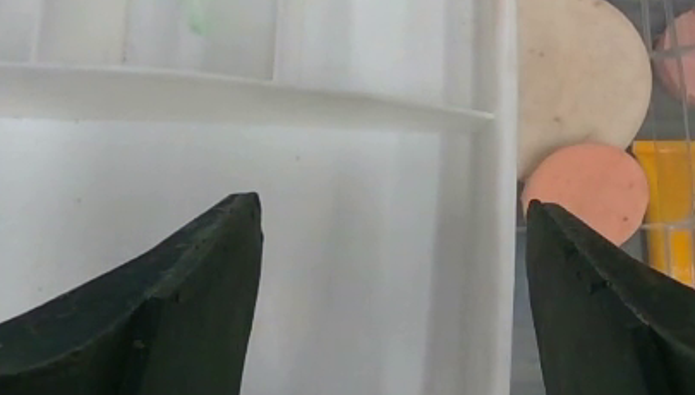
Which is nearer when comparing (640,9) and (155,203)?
(155,203)

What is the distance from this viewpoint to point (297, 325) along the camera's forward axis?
203mm

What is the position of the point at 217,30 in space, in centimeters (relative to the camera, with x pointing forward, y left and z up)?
(20.7, 3.6, 4.7)

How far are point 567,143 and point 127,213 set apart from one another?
0.610 ft

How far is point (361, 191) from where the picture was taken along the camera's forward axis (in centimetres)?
20.6

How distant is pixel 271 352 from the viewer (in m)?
0.20

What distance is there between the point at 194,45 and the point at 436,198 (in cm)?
8.0

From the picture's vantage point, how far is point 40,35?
6.94 inches

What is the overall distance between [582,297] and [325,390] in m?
0.11

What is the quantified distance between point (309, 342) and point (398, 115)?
6.5 centimetres

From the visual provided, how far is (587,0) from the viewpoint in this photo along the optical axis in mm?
312

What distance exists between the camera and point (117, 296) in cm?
9.5

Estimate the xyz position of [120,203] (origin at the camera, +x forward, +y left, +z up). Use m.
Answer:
(0.209, 0.061, -0.001)

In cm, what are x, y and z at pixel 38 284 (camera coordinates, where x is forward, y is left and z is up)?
(20.8, 8.2, -2.3)

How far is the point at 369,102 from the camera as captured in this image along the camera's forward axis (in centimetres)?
17.6

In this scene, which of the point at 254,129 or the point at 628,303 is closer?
the point at 628,303

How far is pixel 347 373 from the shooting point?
0.659 feet

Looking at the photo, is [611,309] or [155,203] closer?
[611,309]

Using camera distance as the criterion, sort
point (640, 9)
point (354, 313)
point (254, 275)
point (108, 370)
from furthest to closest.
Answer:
point (640, 9) > point (354, 313) > point (254, 275) > point (108, 370)

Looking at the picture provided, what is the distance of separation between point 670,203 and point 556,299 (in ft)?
1.04

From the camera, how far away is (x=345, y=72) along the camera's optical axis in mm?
208

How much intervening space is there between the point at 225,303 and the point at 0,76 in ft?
0.29

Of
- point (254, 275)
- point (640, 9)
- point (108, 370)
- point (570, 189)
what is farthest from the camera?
point (640, 9)
